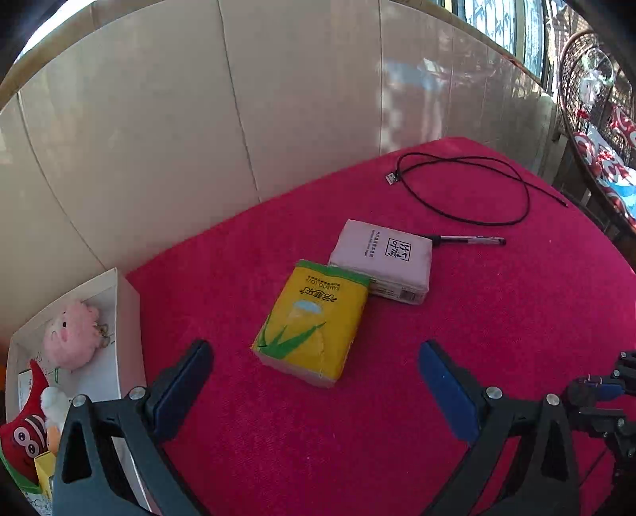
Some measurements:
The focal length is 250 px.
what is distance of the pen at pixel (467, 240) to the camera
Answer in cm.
20.4 cm.
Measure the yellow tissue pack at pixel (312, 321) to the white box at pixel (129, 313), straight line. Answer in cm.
15.3 cm.
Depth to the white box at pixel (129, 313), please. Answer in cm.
15.8 cm.
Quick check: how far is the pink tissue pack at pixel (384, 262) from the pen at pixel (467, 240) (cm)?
11.1 cm.
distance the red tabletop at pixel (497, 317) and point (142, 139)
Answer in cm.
33.4 cm.
